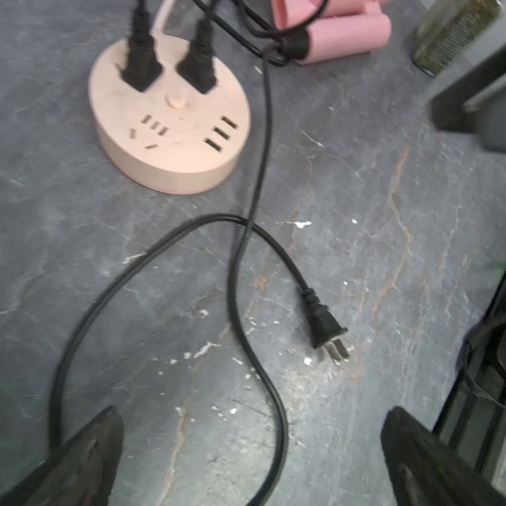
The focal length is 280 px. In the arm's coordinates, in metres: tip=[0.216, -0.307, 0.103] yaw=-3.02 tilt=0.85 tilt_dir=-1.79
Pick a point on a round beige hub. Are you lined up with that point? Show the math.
Round beige hub: at (168, 122)
Where the gripper would land if it went straight down: (201, 388)
Error right in the picture ≈ -0.037 m
Error up in the picture ≈ 0.160 m
Picture right, in the arm's axes = (cos(yaw), sin(yaw)) = (cos(-3.02), sin(-3.02)) = (-0.993, -0.121)
Picture up, in the arm's axes = (-sin(yaw), cos(yaw)) = (0.121, -0.993)
Move = error right * picture right + error up * picture up = -0.037 * (-0.993, -0.121) + 0.160 * (0.121, -0.993) = (0.056, -0.154) m
Target = tip + move = (0.216, -0.307) + (0.056, -0.154) = (0.272, -0.461) m
Distance to move = sqrt(0.056^2 + (-0.154)^2) = 0.164 m
Lined up (within 0.02 m)? 0.164 >= 0.02, so no
